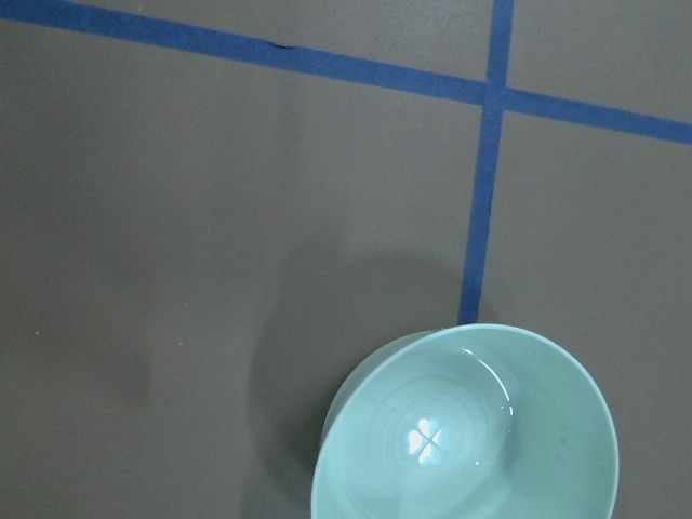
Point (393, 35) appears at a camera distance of 8 inches.
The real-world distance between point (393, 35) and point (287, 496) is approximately 8 inches.
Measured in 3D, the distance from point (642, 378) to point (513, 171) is 5 inches.
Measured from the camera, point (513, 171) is 9 inches away.
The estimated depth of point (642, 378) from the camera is 10 inches.
